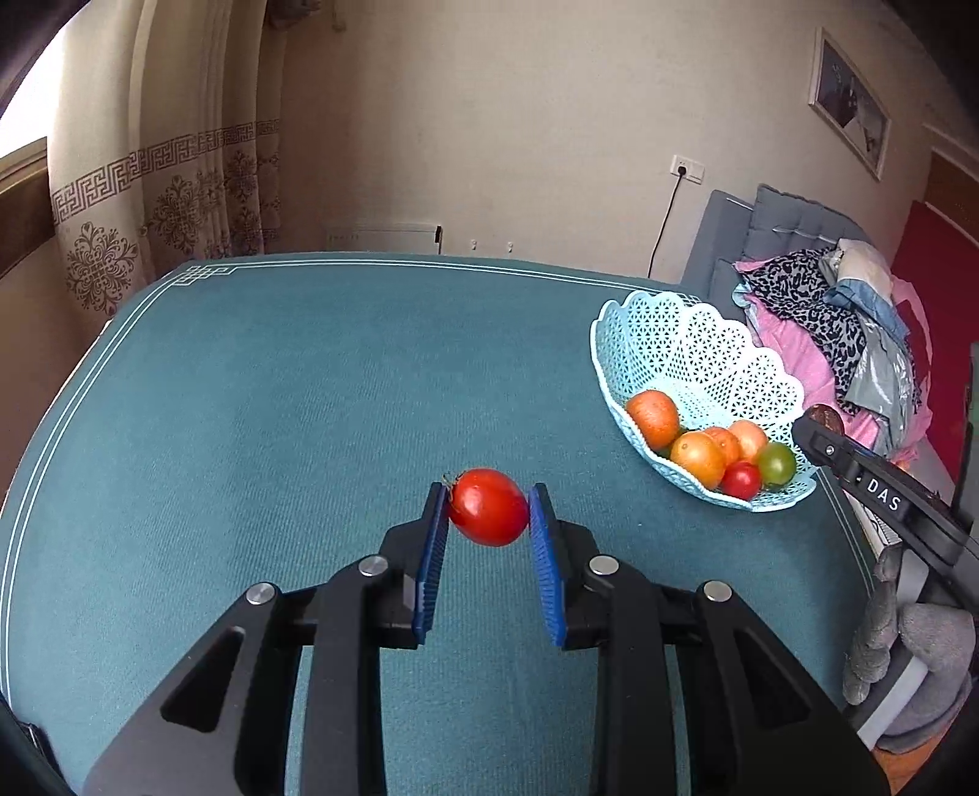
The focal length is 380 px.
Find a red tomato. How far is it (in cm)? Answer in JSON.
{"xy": [490, 506], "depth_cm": 11.3}
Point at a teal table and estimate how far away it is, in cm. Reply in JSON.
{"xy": [294, 392], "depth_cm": 24.5}
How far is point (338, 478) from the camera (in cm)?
20.7
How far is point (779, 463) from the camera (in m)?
0.199
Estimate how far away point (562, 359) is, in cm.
32.4
